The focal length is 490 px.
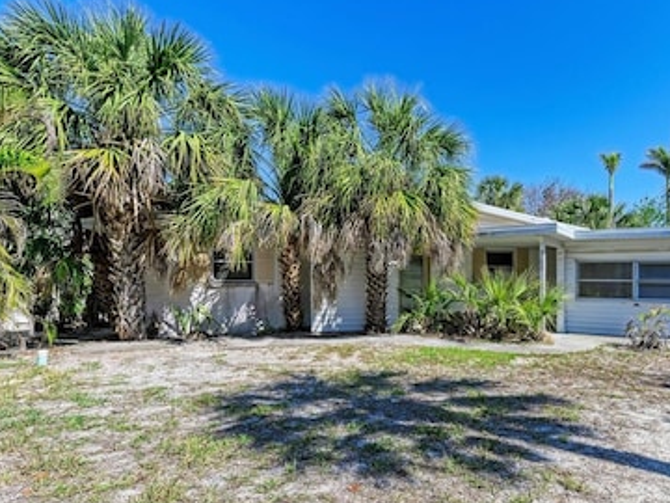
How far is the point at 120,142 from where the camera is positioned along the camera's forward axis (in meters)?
9.78

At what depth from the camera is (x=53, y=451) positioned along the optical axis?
4341mm

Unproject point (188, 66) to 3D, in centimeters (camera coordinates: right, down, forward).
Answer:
(-257, -343, 1022)

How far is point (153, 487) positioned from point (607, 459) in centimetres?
330

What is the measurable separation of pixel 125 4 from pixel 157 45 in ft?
2.75

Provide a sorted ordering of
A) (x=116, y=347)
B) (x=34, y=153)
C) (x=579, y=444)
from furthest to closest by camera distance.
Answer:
(x=116, y=347) → (x=34, y=153) → (x=579, y=444)

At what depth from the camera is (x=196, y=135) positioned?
1018 centimetres

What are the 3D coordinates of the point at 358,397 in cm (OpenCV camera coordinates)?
(31, 171, 568)

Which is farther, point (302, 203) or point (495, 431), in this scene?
point (302, 203)

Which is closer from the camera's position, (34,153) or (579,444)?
(579,444)

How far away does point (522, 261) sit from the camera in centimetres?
1369

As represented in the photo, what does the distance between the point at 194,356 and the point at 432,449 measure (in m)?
5.83

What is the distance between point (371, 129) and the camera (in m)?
10.9

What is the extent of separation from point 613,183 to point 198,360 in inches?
972

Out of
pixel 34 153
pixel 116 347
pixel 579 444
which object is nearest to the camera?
pixel 579 444

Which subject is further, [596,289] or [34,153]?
[596,289]

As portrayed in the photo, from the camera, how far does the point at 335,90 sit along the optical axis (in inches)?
441

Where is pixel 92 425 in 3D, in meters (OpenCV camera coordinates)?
(-2.16, 1.63, 5.03)

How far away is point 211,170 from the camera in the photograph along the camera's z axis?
1015cm

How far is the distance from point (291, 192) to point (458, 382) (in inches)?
241

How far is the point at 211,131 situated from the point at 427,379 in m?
6.71

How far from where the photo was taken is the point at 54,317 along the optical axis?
1155cm

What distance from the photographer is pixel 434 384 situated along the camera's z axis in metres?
6.20
